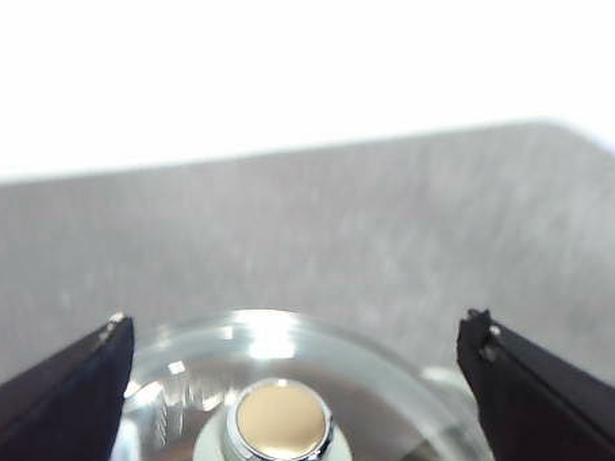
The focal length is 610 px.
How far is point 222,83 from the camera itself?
0.78 metres

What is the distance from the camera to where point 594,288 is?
705 millimetres

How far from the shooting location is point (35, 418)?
0.09 m

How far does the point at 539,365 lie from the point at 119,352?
75 mm

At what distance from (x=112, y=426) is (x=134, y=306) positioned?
47.8 cm

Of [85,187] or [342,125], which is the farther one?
[342,125]

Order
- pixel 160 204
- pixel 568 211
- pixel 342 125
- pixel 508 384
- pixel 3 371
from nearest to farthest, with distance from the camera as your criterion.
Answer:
pixel 508 384
pixel 3 371
pixel 160 204
pixel 568 211
pixel 342 125

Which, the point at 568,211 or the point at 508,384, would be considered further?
the point at 568,211

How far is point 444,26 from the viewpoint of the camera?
0.89m

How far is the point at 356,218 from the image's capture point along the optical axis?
2.478ft

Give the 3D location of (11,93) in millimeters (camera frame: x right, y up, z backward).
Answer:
(-324, 150, -666)

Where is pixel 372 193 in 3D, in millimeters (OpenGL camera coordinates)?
(86, 48, -808)

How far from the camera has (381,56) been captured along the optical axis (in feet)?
2.87

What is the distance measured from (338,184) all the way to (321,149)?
10.0 cm

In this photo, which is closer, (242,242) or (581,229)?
(242,242)

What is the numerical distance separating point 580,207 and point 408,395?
23.64 inches

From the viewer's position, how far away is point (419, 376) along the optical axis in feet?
1.22

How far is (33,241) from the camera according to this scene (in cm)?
63.2

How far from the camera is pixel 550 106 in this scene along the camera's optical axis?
1.09 metres

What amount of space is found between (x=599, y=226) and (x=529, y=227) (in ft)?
0.35

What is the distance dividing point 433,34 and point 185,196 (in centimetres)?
43.8

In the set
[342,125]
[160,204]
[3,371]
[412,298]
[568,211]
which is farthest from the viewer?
[342,125]

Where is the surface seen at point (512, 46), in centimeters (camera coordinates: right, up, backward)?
(32.6, 29.2, -97.2)
